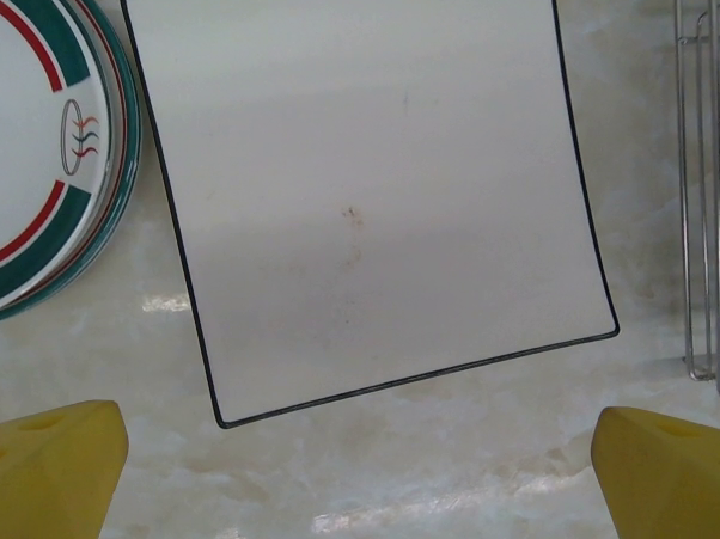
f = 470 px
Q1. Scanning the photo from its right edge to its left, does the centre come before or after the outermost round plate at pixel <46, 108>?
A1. Before.

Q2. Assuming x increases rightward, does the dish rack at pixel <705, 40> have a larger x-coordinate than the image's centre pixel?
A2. Yes.

